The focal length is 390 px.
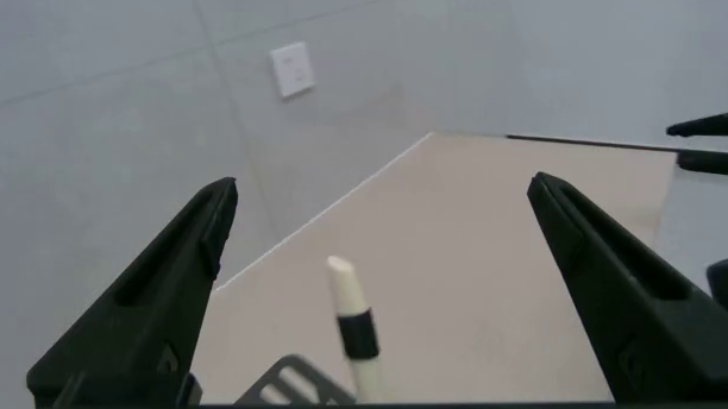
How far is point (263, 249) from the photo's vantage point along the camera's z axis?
806mm

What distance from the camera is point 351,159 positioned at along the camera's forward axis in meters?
0.997

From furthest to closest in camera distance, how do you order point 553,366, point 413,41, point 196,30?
point 413,41, point 196,30, point 553,366

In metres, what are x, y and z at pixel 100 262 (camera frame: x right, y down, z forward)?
(-0.390, 0.086, 0.569)

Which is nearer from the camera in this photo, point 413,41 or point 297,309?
point 297,309

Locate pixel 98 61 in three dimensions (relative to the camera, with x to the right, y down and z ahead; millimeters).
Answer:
(-372, -201, 544)

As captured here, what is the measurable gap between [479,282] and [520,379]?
0.198 meters

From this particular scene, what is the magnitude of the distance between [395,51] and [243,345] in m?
0.857

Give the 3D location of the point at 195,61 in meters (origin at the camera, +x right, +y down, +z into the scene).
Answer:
(-0.282, -0.240, 0.654)

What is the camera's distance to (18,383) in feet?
1.662

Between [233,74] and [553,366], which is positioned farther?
[233,74]

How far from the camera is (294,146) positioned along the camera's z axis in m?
0.844

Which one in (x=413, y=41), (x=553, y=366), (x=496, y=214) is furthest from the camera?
(x=413, y=41)

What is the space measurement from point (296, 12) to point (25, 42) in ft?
1.557

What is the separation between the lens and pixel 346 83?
955mm

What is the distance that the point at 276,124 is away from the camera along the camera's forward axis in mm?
800

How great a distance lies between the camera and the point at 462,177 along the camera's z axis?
104.4 centimetres

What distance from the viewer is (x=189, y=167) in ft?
2.176

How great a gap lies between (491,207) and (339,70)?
1.560ft

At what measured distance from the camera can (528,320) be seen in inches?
22.10

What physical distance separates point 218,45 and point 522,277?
0.655 m

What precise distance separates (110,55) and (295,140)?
14.52 inches

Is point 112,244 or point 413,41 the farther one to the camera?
point 413,41
